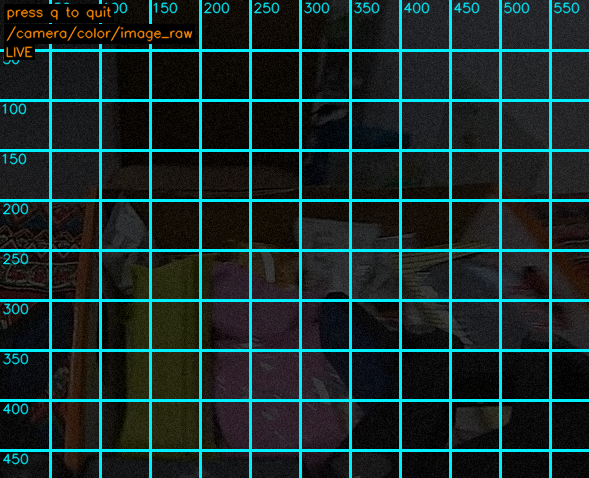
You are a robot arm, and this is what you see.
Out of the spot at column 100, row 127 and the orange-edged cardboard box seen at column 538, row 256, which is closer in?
the orange-edged cardboard box seen at column 538, row 256

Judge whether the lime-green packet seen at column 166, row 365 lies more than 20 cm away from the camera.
yep

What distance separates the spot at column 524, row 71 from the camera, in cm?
about 116.4 cm

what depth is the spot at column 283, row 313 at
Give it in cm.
about 35.3 cm

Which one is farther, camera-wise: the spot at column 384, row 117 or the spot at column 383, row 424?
the spot at column 384, row 117

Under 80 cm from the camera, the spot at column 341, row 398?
yep

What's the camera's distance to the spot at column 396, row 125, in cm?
about 179.7 cm

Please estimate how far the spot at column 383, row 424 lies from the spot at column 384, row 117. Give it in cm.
about 187.9 cm

